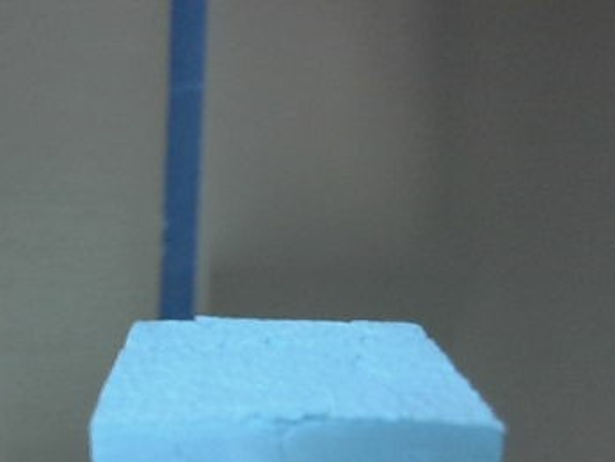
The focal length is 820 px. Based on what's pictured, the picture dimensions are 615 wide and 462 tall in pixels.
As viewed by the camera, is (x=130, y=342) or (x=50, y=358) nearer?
(x=130, y=342)

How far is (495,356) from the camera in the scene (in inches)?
10.46

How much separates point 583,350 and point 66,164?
6.77 inches

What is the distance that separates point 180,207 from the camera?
0.25 m

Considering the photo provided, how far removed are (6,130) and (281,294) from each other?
0.10 meters

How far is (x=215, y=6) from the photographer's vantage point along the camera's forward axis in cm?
25.2

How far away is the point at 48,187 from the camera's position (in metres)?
0.25

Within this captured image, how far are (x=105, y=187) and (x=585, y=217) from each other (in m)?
0.15

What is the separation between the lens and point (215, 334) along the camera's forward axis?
17.0 cm

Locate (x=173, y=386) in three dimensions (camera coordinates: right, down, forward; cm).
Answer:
(-2.4, 2.7, 14.2)

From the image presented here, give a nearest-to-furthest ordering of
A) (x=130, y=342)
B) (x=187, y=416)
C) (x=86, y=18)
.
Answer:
(x=187, y=416) < (x=130, y=342) < (x=86, y=18)

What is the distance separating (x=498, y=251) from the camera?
0.27 m

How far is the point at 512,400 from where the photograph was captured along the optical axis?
266mm

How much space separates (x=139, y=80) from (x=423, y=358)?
13.3cm

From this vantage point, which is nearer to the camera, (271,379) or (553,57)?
(271,379)

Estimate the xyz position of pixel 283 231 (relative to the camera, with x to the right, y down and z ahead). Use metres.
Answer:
(-0.008, 0.000, 0.257)

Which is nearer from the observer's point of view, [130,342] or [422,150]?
[130,342]

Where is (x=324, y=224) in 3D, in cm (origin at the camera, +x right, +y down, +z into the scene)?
(0.5, -0.2, 25.8)

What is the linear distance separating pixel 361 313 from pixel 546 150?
0.250 feet

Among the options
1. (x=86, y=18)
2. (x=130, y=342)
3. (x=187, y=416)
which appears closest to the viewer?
(x=187, y=416)

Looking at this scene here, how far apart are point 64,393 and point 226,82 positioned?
10.9cm

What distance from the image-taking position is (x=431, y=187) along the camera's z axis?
262 millimetres

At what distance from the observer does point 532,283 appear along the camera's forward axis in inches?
10.50
